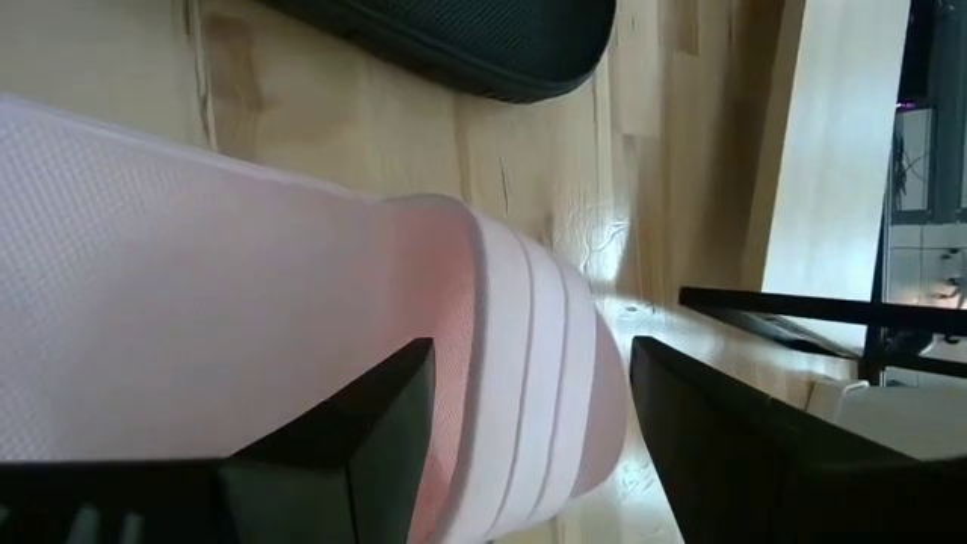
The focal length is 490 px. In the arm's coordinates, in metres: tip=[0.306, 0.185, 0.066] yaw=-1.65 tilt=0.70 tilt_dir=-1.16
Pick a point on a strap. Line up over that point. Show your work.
Strap: at (522, 348)
Spot straight below the gripper: (490, 344)
Offset right in the picture ≈ 0.012 m
Offset up in the picture ≈ -0.003 m
Picture right, in the arm's axes = (cos(yaw), sin(yaw)) = (cos(-1.65), sin(-1.65)) = (-0.079, -0.997)
Picture up, in the arm's axes = (-sin(yaw), cos(yaw)) = (0.997, -0.079)
Move = offset right × picture right + offset up × picture up = 0.012 × (-0.079, -0.997) + (-0.003) × (0.997, -0.079) = (-0.004, -0.012) m
New position = tip + move = (0.306, 0.185) + (-0.004, -0.012) = (0.302, 0.173) m
Length of the move = √((-0.004)² + (-0.012)²) = 0.013 m
Lined up before the move (within 0.02 m)? 0.013 < 0.02, so yes
